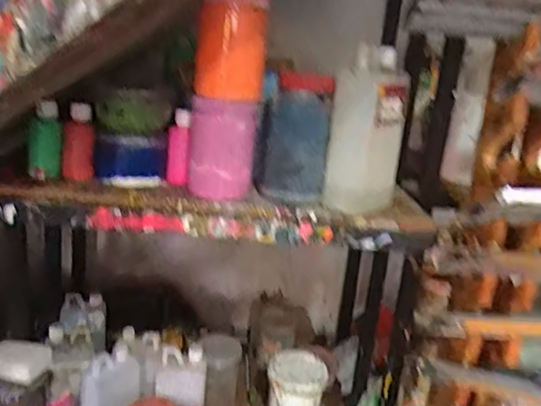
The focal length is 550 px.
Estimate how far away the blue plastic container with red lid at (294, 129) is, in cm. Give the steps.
Edge pixels: (302, 72), (286, 202)
True span ≈ 18.4 cm
Apparent span = √((302 - 286)² + (202 - 72)²) = 131 px
Distance = focal length · true span / apparent span = 550 · 18.4 / 131 = 77.3 cm
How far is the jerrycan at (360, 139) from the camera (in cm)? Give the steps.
Edge pixels: (378, 46), (354, 214)
True span ≈ 23.0 cm
Apparent span = √((378 - 354)² + (214 - 46)²) = 170 px
Distance = focal length · true span / apparent span = 550 · 23.0 / 170 = 74.4 cm
